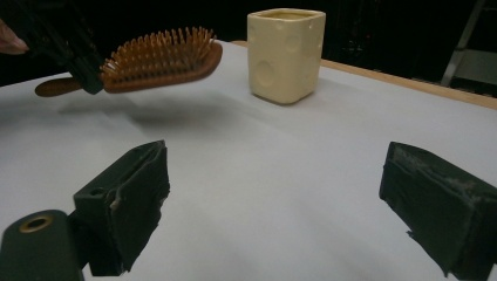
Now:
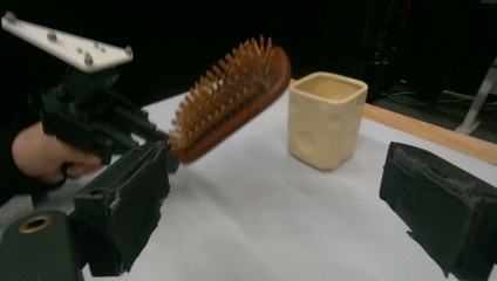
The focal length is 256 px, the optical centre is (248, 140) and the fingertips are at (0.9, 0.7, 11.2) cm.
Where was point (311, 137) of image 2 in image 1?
[270, 66]
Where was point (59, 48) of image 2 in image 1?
out of view
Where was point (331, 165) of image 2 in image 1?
[291, 99]
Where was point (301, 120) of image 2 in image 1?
[259, 48]
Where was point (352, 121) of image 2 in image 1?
[310, 48]
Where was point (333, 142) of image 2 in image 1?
[291, 67]
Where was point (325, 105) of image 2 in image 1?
[281, 26]
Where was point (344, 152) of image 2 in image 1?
[304, 85]
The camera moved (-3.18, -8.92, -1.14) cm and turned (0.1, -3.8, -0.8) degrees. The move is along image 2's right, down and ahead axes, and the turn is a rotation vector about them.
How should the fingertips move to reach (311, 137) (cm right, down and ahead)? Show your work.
Match in image 1: (270, 66)
Lens distortion: small
With the camera's turn undone = (270, 66) rotated by (-0.1, 3.8, 0.8) degrees = (288, 66)
Shift in y = 66 - 137 = -71 px
Pixels from centre = 66 - 140 = -74 px
Depth = (focal length * move down - pixels from centre * move ahead) / shift = (256 * (-8.92) - (-74) * (-1.14)) / (-71) = (-2283.52 - 84.36) / (-71) = -2367.88 / (-71) = 33.4 cm
Right of the camera = (x - centre x) * depth / focal length = (311 - 248) * 33.4 / 256 = 8.2 cm
Down from the camera = (y - centre y) * depth / focal length = (137 - 140) * 33.4 / 256 = -0.4 cm
From the fingertips = (right, down, depth) - fingertips = (8.2, -0.4, 33.4) - (0.9, 0.7, 11.2) = (7.3, -1.1, 22.2) cm
Between the fingers? no
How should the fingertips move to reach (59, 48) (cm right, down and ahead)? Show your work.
Match in image 1: out of view, so can't triangulate
Depth: about 20.3 cm
Right of the camera: about -15.2 cm
Down from the camera: about -7.4 cm
From the fingertips = (right, down, depth) - fingertips = (-15.2, -7.4, 20.3) - (0.9, 0.7, 11.2) = (-16.1, -8.1, 9.1) cm
Between the fingers? no
